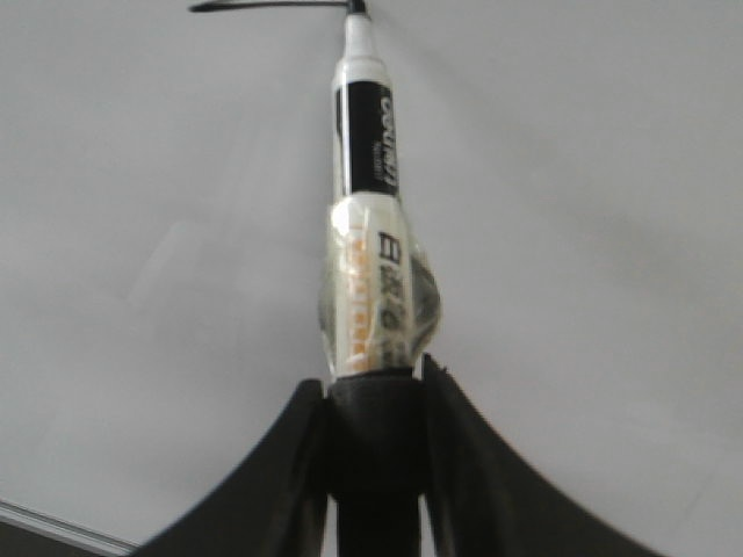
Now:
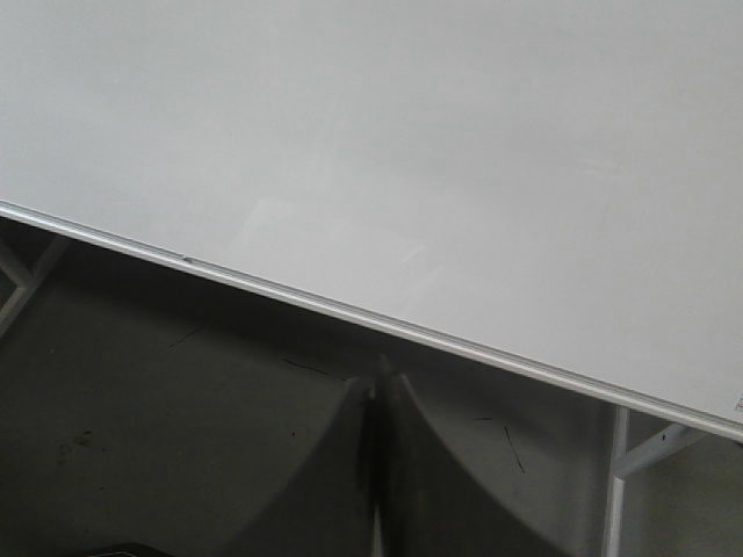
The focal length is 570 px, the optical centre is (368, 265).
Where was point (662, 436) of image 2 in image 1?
out of view
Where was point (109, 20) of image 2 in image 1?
out of view
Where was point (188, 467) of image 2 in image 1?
out of view
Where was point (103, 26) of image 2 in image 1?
out of view
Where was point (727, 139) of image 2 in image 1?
out of view
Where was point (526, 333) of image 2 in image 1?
out of view
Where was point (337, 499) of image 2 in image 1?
on the gripper
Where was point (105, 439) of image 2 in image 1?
out of view
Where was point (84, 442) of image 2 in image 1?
out of view
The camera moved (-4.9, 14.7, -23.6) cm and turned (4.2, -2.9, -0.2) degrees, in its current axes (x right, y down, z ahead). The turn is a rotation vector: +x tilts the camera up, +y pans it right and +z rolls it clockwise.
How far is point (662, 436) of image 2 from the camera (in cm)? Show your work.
Same point in image 1: out of view, so can't triangulate
Depth by eye ≈ 85.8 cm
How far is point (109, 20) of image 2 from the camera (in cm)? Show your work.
Same point in image 1: out of view, so can't triangulate
Depth by eye ≈ 46.5 cm
